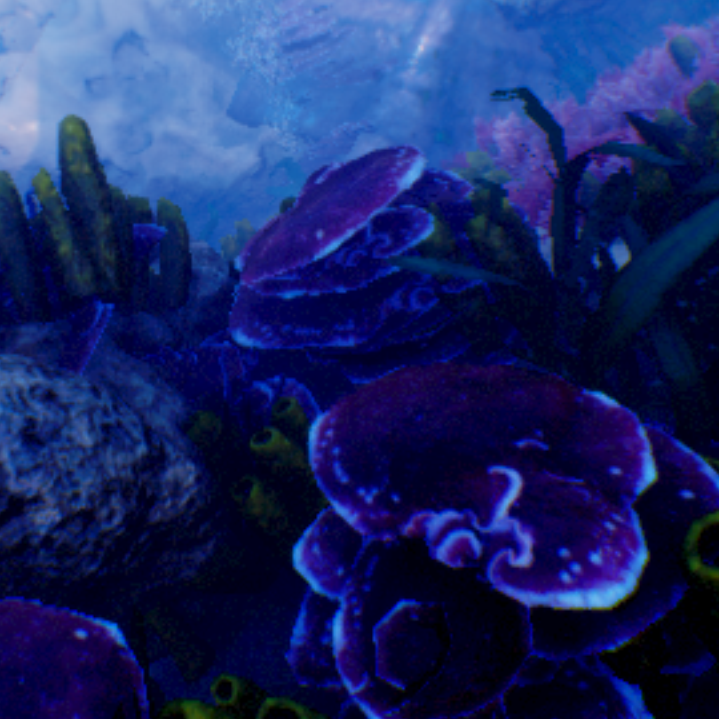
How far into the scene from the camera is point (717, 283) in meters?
2.73

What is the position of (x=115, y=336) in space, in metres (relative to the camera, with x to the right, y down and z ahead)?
(-1.02, -0.10, 3.47)

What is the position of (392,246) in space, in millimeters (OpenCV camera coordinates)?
(117, -463, 3413)

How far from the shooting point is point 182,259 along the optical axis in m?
3.73

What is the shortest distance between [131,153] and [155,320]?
8522mm

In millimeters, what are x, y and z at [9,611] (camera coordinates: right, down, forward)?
(-796, 553, 1962)

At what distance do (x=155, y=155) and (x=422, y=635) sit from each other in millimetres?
10391

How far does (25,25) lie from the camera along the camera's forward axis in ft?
45.7

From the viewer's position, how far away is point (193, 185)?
1147cm

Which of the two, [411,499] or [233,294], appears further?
[233,294]

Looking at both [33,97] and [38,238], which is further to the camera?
[33,97]

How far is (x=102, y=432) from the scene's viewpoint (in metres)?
2.51

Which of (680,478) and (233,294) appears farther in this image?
(233,294)

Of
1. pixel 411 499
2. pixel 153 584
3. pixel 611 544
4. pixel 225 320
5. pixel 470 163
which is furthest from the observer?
pixel 470 163

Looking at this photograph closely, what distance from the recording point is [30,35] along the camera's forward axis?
552 inches

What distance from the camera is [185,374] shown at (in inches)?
138

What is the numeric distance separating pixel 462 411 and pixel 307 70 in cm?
1011

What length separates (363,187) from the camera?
3.38 meters

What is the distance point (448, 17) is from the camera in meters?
11.3

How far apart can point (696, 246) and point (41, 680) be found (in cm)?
183

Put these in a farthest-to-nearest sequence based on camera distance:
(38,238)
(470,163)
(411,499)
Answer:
(470,163), (38,238), (411,499)

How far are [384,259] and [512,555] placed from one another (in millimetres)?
1641

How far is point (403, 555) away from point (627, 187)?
5.01ft
